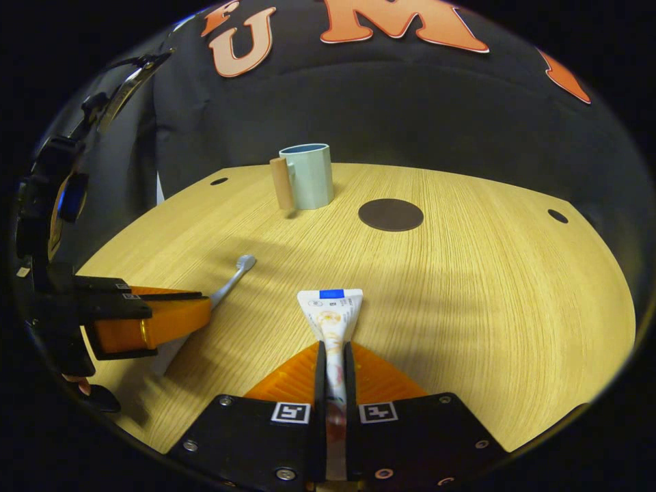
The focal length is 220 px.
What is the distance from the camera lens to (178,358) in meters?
0.135

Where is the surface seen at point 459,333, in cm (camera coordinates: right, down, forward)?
(10.0, 7.5, 13.3)

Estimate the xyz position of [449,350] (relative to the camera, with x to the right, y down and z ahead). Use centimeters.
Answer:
(8.8, 8.5, 12.4)

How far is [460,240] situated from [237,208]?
0.338 metres

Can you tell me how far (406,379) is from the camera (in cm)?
8.5

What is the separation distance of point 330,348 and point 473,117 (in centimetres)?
47.4

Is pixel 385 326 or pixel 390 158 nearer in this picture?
pixel 385 326

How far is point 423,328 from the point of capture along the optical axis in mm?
144

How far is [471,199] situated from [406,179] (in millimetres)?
130

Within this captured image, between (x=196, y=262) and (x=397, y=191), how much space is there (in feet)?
1.049

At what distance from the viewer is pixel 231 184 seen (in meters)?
0.458

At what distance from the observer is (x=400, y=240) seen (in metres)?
0.234

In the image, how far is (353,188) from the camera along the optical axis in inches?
13.98

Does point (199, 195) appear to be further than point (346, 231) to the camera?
Yes

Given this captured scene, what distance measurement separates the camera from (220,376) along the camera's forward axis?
0.406 feet

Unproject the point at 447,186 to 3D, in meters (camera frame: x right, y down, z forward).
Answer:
(0.213, -0.122, 0.339)

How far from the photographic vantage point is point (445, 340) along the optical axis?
0.131m

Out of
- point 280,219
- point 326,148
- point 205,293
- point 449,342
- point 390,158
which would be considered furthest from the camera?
point 390,158

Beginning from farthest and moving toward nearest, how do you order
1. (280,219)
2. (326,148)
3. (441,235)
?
(280,219) > (326,148) > (441,235)

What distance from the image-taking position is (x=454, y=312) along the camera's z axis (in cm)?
14.9

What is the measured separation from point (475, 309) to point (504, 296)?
0.041 m

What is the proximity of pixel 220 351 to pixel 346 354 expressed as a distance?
107 mm

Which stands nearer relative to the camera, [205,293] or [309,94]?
[205,293]
